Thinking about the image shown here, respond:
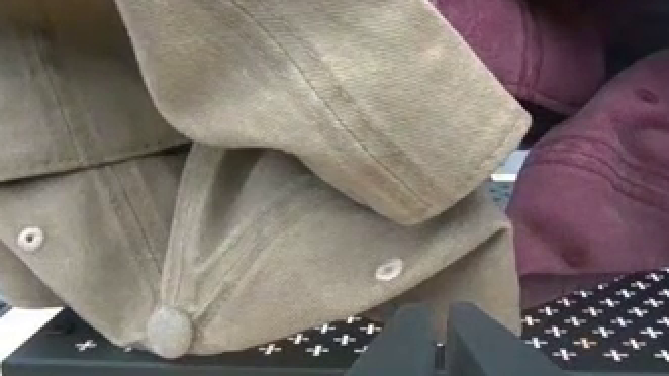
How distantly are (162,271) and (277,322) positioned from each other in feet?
0.165

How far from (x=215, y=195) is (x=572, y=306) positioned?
148 millimetres

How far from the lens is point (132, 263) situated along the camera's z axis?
0.244 meters

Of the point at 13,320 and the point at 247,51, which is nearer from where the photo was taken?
the point at 247,51

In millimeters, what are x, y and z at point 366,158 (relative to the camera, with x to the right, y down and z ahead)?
(9, -8, 181)

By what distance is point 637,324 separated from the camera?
241 millimetres

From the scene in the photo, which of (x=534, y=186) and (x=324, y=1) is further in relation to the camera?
(x=534, y=186)

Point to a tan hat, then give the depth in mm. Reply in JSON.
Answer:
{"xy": [205, 75], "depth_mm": 186}

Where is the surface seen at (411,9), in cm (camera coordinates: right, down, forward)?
(2.1, -4.9, 18.0)

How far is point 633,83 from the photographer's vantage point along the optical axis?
0.829 ft

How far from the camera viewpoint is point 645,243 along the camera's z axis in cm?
24.7

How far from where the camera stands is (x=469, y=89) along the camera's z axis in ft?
0.604

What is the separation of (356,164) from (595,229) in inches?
4.87

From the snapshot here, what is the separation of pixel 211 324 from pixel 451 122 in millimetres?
109

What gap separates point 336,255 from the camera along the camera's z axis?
0.689ft

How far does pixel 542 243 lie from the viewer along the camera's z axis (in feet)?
0.871

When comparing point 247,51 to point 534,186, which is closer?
point 247,51

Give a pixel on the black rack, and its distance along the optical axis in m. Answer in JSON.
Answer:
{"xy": [647, 336], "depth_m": 0.233}

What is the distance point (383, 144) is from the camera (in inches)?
7.09
